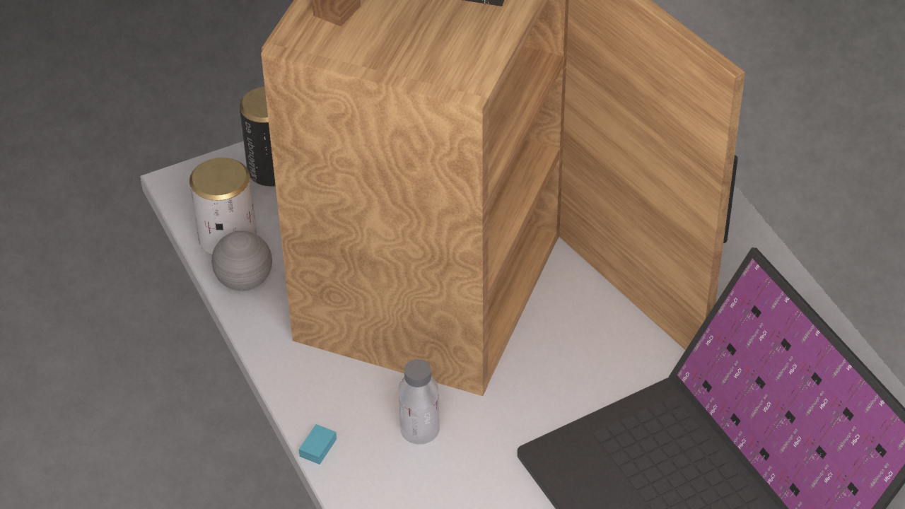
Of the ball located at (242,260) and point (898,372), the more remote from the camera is point (898,372).
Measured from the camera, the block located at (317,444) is 7.4 feet away.
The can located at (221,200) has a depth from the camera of 7.9 feet.
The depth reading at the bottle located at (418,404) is 7.3 feet.
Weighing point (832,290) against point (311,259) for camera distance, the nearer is point (311,259).
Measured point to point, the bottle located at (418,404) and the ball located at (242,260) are 1.0 feet apart.
